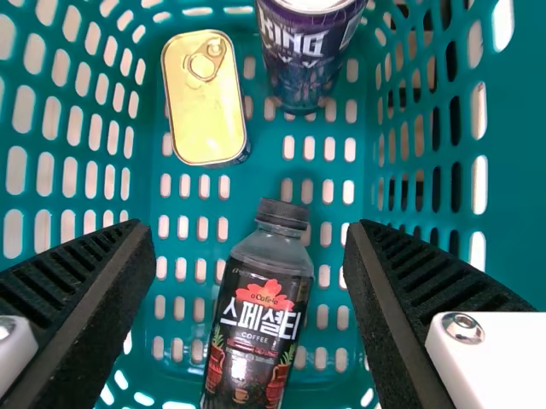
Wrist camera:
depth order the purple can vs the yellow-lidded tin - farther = The yellow-lidded tin
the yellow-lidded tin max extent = 0.102 m
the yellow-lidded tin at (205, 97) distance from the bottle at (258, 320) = 0.165 m
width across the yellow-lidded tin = 0.056 m
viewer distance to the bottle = 0.224 m
